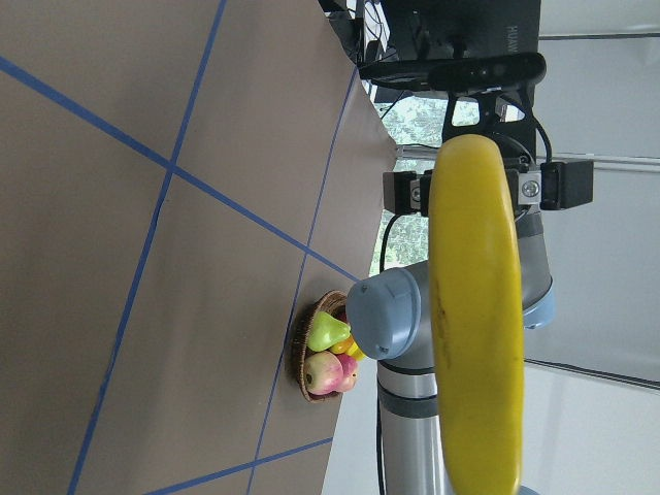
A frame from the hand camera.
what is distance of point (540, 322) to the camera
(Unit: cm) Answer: 47.4
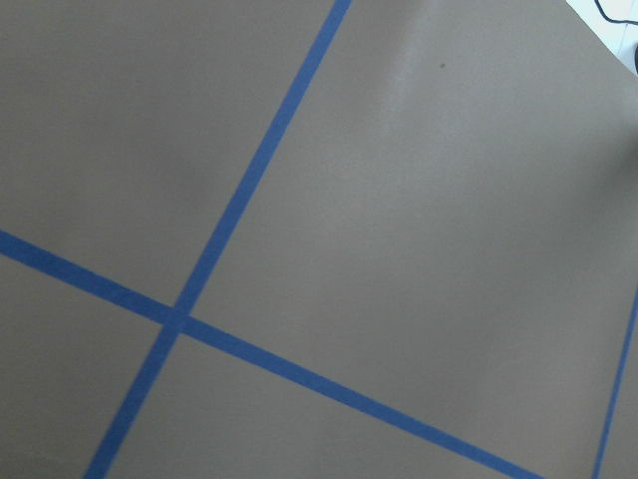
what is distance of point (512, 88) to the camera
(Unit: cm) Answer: 38.6
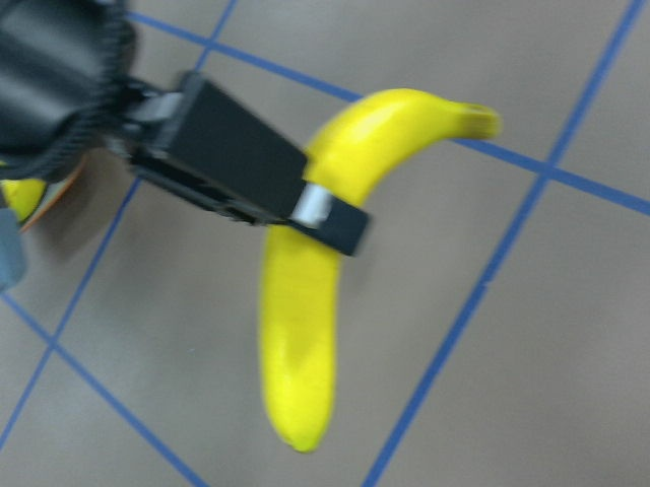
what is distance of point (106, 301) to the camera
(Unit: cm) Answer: 51.6
